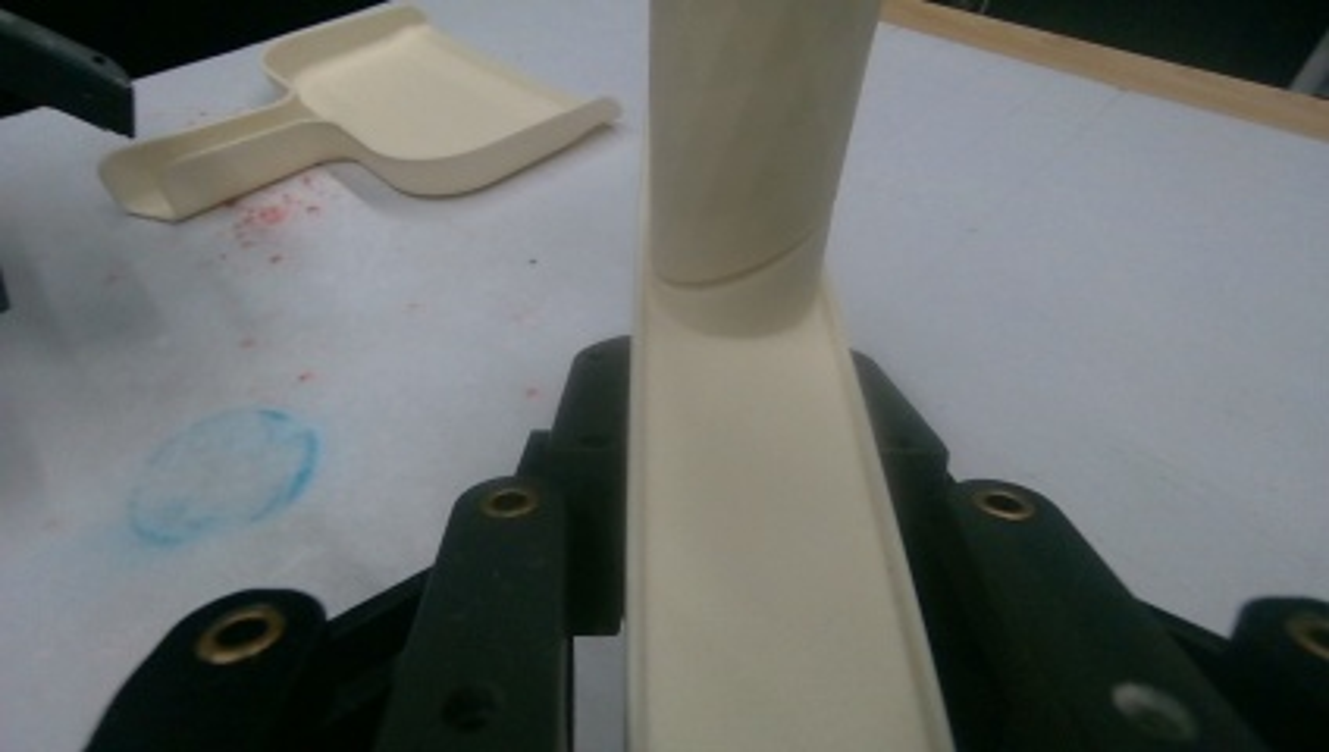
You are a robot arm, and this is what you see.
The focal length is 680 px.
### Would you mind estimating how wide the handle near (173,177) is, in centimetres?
Maybe 3.1 centimetres.

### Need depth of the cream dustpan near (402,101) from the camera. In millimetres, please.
About 330 millimetres from the camera.

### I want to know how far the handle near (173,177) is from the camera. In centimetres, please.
About 25.8 centimetres from the camera.

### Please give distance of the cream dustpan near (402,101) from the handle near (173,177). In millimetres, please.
It's about 110 millimetres.

